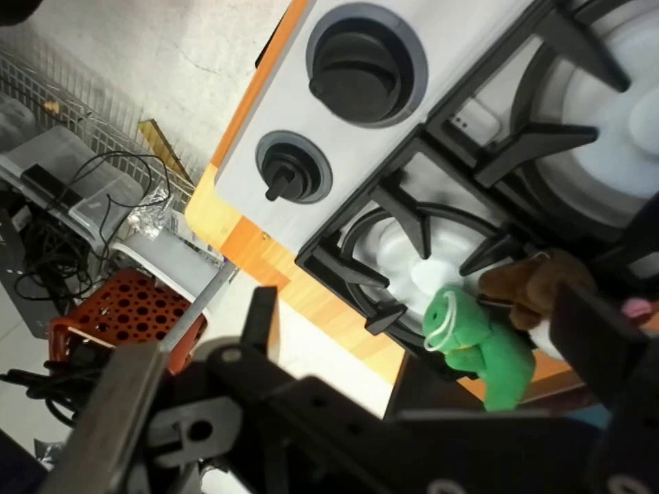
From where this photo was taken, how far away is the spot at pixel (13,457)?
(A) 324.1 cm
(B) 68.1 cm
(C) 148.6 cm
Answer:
(B)
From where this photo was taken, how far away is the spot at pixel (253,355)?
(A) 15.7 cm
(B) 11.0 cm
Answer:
(B)
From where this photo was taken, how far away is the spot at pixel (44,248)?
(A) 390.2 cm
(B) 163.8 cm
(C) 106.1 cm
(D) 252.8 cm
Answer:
(C)
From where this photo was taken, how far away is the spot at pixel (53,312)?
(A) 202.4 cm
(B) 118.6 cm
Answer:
(B)
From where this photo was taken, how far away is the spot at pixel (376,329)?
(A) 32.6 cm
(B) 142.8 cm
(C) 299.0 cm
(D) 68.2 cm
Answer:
(A)
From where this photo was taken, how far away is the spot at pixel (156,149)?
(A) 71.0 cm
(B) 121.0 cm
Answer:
(B)
